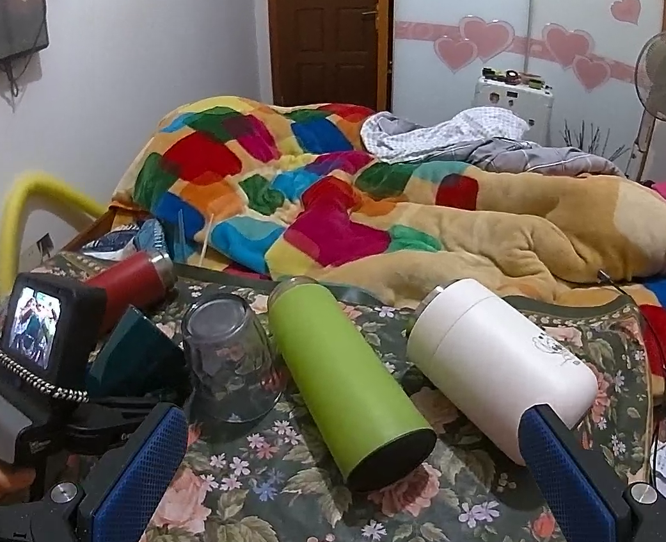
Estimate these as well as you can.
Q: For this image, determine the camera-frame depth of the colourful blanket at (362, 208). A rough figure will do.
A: 72 centimeters
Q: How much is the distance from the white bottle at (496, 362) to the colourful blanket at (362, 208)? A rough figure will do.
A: 52 centimeters
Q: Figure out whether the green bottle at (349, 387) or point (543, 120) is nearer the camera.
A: The green bottle at (349, 387)
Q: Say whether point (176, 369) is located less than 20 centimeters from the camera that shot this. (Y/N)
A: N
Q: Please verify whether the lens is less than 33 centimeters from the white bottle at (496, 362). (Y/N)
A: Y
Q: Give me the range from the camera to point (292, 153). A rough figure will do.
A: 94 centimeters
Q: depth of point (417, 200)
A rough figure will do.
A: 75 centimeters
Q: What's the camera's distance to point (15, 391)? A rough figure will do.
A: 17 centimeters
